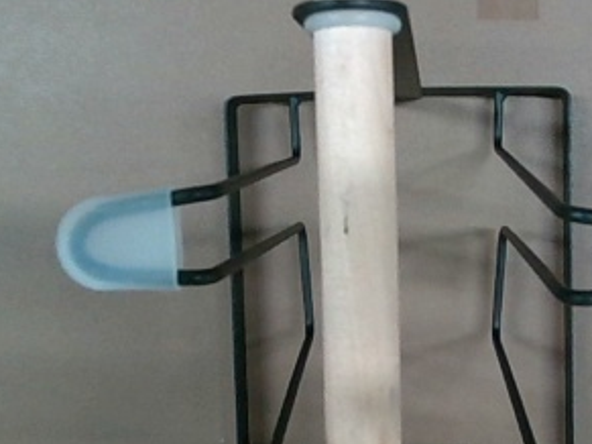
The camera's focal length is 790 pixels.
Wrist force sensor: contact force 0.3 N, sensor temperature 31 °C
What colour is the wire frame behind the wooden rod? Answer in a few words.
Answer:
Black
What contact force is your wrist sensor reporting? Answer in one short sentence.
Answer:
My wrist sensor reports a contact force of 0.3 N.
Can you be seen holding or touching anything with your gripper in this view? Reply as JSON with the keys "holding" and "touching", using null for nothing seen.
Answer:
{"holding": null, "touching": null}
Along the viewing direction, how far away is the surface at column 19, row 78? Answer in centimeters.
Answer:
Approximately 33.1 cm.
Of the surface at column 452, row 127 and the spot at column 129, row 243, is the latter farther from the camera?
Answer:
No.
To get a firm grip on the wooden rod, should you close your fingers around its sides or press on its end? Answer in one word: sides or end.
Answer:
Sides
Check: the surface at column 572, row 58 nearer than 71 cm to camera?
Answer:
Yes.
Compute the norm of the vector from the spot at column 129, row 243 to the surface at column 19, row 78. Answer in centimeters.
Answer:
Approximately 19.3 cm.
